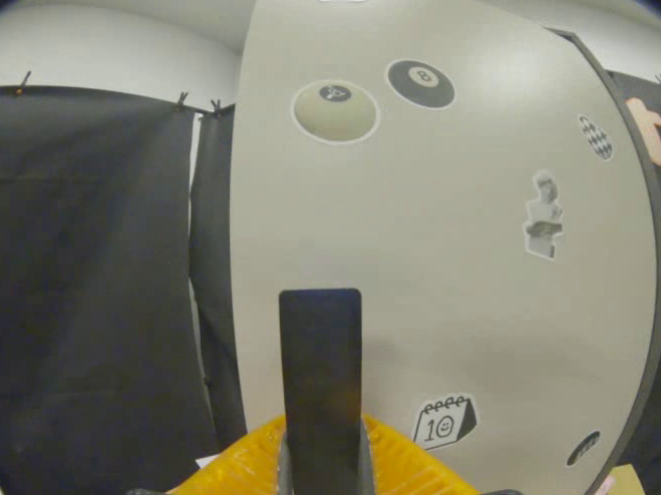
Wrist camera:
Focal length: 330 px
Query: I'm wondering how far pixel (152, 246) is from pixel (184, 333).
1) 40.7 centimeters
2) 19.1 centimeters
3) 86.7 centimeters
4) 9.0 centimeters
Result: 1)
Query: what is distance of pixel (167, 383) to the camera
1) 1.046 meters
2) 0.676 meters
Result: 1)
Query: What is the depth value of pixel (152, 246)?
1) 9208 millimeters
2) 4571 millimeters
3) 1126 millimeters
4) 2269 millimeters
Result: 3)
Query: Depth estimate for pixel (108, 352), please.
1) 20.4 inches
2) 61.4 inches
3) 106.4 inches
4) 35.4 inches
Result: 4)
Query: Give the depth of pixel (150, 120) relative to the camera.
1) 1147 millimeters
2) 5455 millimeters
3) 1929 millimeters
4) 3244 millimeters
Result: 1)
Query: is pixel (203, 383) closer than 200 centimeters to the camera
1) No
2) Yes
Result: 2)
